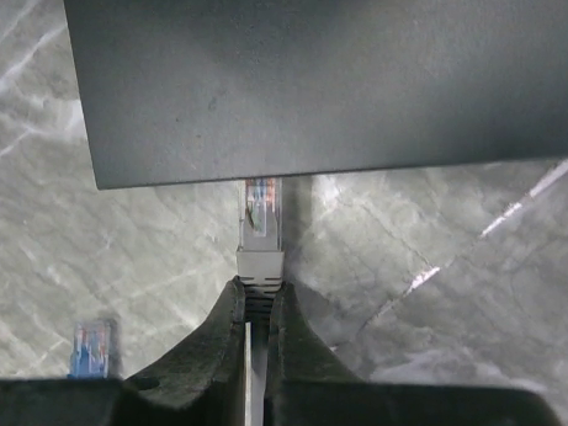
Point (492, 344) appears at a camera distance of 5.2 inches.
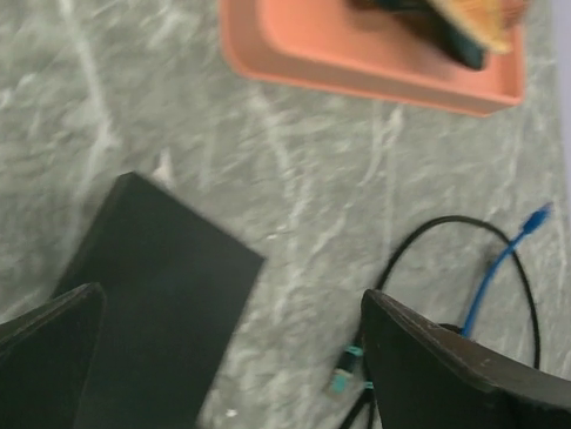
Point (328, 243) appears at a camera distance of 14.1 inches.
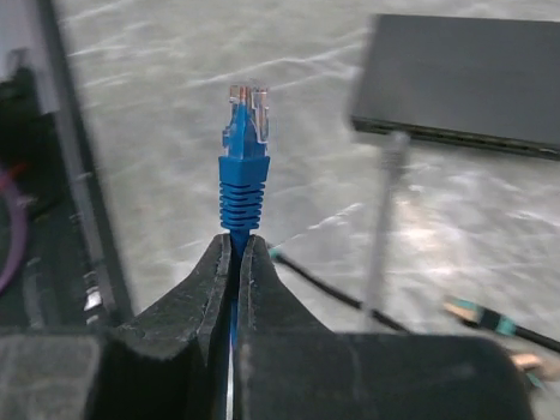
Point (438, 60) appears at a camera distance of 14.5 inches.
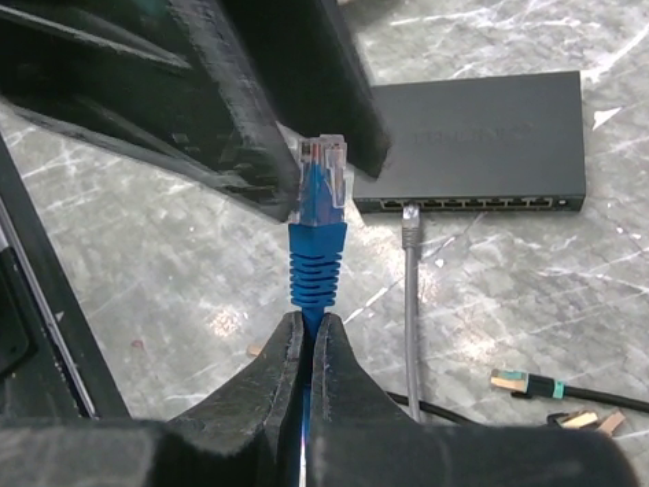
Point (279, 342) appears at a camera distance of 4.5 inches.
